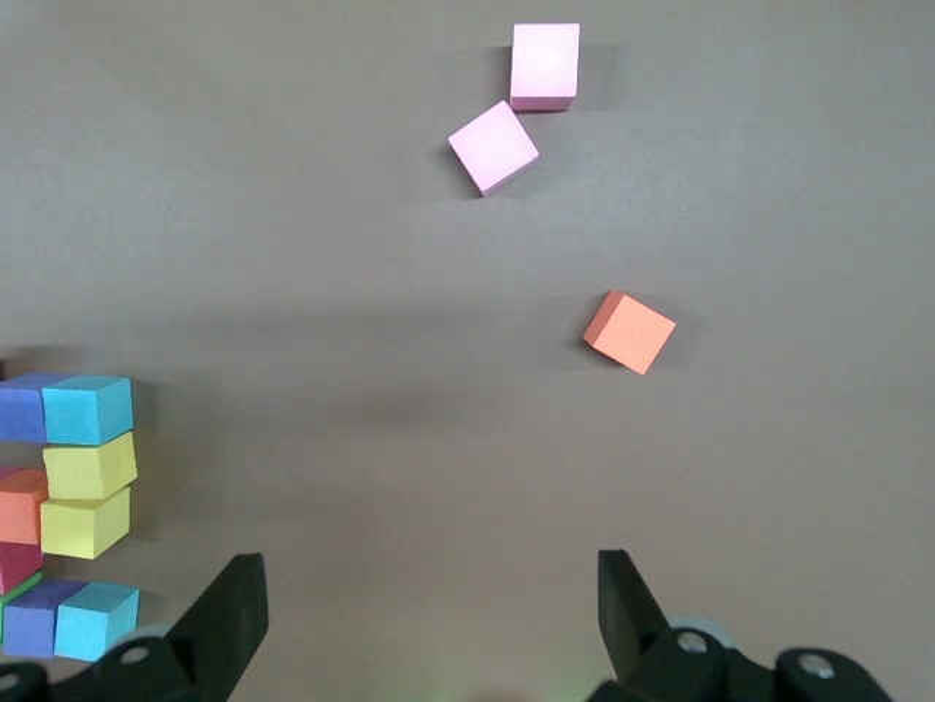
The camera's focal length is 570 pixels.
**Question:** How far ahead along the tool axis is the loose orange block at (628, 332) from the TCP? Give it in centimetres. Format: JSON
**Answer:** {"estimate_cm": 38.6}

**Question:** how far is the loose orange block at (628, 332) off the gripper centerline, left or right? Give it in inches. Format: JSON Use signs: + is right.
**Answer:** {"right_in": 6.6}

